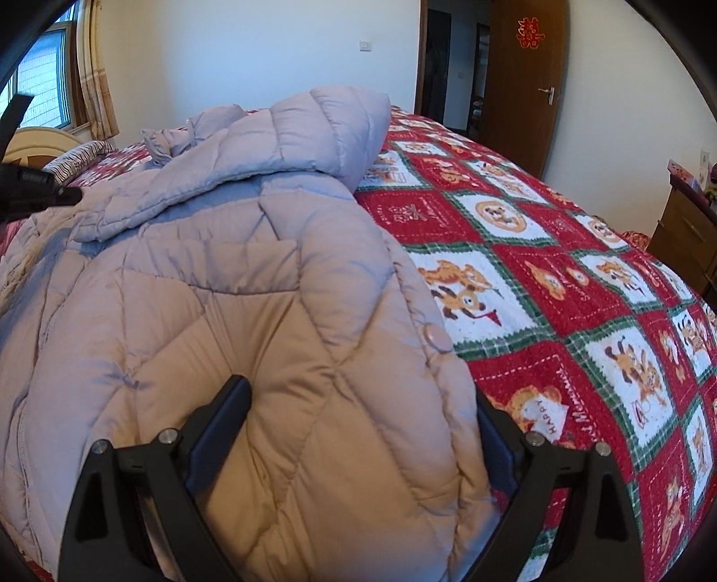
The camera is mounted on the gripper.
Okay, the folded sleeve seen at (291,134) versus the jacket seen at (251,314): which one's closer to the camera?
the jacket

